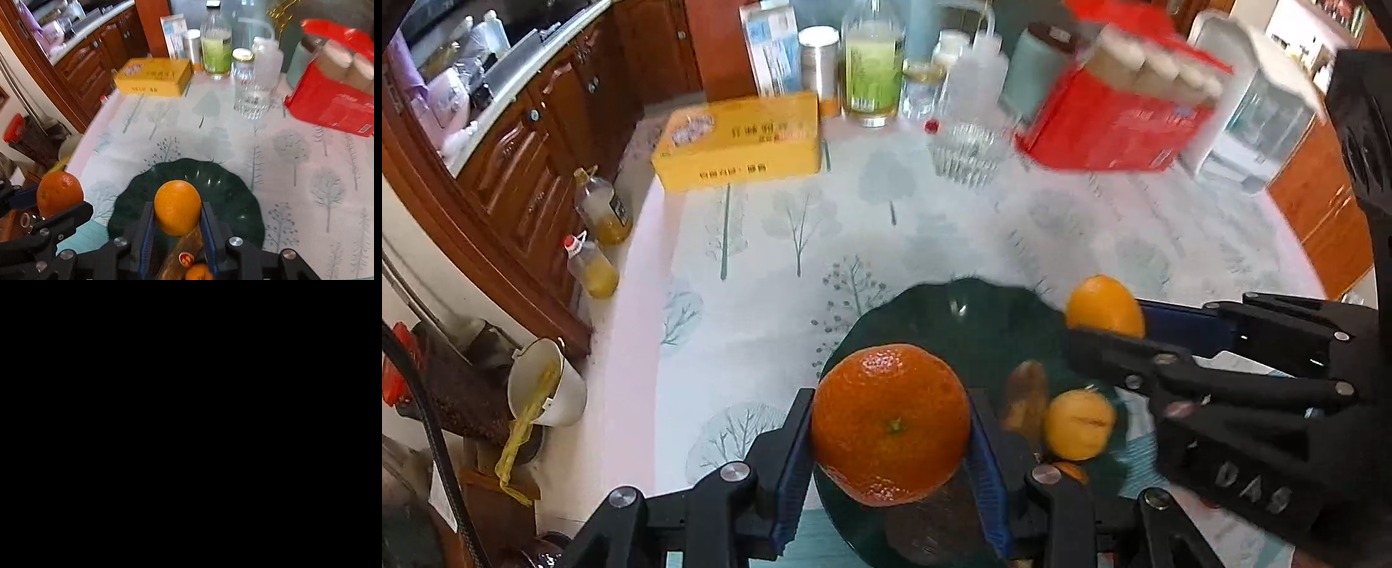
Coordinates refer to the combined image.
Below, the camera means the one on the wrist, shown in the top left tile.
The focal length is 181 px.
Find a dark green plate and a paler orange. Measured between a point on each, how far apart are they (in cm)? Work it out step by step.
Dark green plate: pixel (238, 193), depth ≈ 26.5 cm
Paler orange: pixel (177, 207), depth ≈ 10.6 cm
Offset across the image ≈ 9.7 cm
Depth offset = 26.5 - 10.6 = 15.9 cm
Distance = √(offset across the image² + depth offset²) = √(9.7² + 15.9²) = 18.6 cm
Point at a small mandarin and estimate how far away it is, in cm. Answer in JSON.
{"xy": [198, 276], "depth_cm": 20.2}
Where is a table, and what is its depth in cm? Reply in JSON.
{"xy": [309, 163], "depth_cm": 28.1}
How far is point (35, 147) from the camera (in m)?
0.94
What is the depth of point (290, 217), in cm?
24.6
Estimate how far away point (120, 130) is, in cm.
39.3
